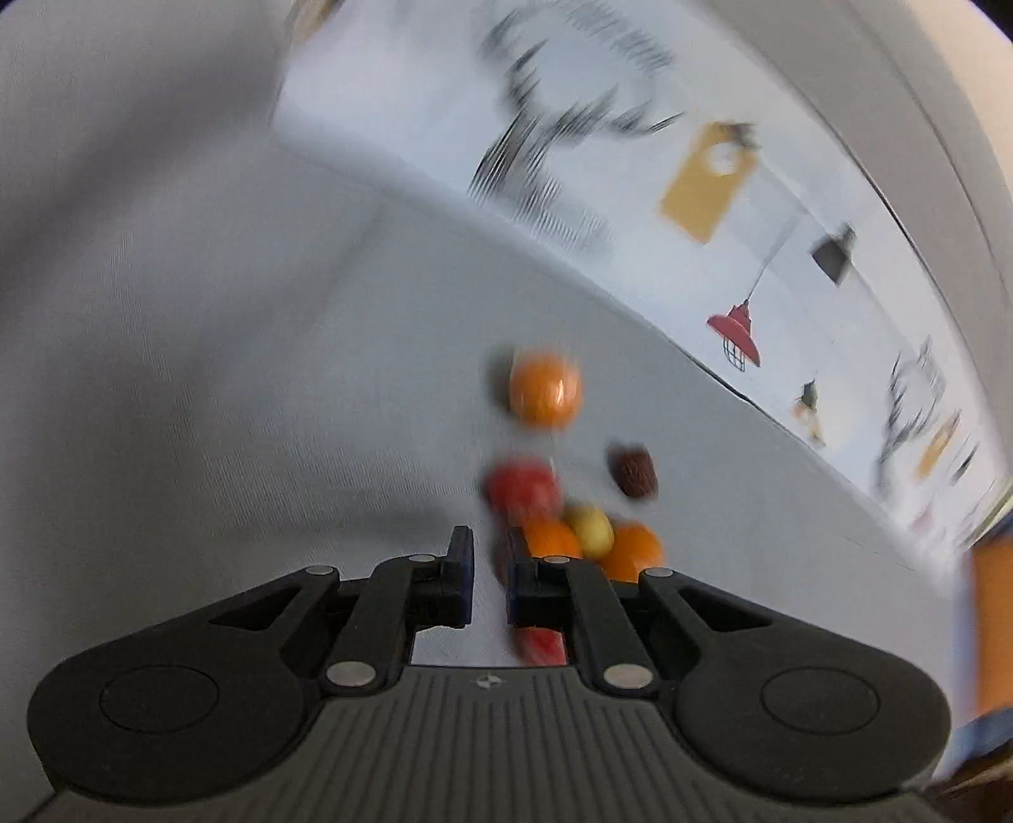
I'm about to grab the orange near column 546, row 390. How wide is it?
37 mm
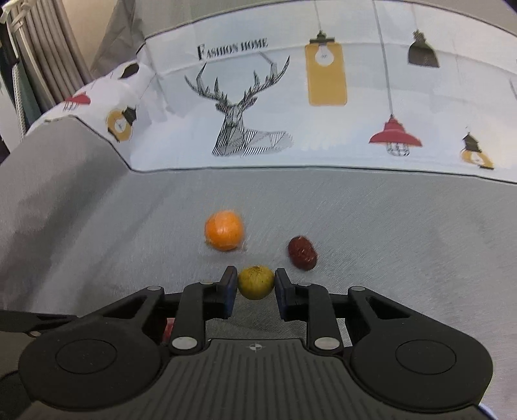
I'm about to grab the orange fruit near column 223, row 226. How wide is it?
38 mm
